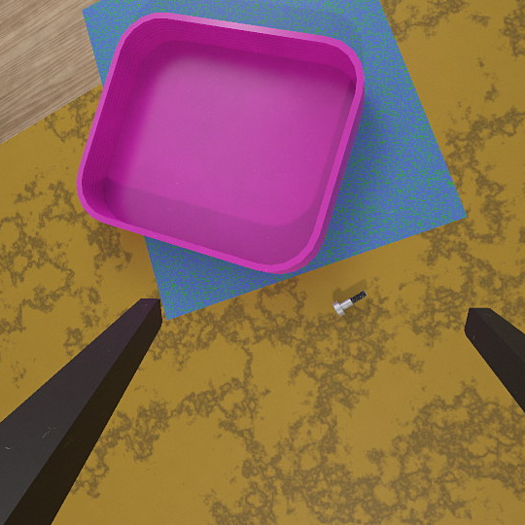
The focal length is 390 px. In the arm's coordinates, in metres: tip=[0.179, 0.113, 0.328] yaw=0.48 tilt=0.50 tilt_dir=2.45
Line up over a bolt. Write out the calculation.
Bolt: at (347, 303)
Going straight down, the gripper lands at: (348, 300)
Error right in the picture ≈ 0.000 m
Error up in the picture ≈ -0.003 m
Picture right, in the arm's axes = (cos(yaw), sin(yaw)) = (cos(0.48), sin(0.48)) = (0.887, 0.462)
Picture up, in the arm's axes = (-sin(yaw), cos(yaw)) = (-0.462, 0.887)
Move = error right · picture right + error up · picture up = 0.000 · (0.887, 0.462) + (-0.003) · (-0.462, 0.887) = (0.001, -0.003) m
Goal = tip + move = (0.179, 0.113) + (0.001, -0.003) = (0.180, 0.110) m
Length of the move = √(0.001² + (-0.003)²) = 0.003 m
Lined up to begin with (within 0.02 m)? 0.003 < 0.02, so yes
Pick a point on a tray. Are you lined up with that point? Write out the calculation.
Tray: at (224, 138)
Going straight down, the gripper lands at: (348, 300)
Error right in the picture ≈ -0.136 m
Error up in the picture ≈ 0.172 m
Picture right, in the arm's axes = (cos(yaw), sin(yaw)) = (cos(0.48), sin(0.48)) = (0.887, 0.462)
Picture up, in the arm's axes = (-sin(yaw), cos(yaw)) = (-0.462, 0.887)
Move = error right · picture right + error up · picture up = -0.136 · (0.887, 0.462) + 0.172 · (-0.462, 0.887) = (-0.200, 0.090) m
Goal = tip + move = (0.179, 0.113) + (-0.200, 0.090) = (-0.021, 0.203) m
Length of the move = √((-0.200)² + 0.090²) = 0.219 m
Lined up (within 0.02 m)? 0.219 ≥ 0.02, so no
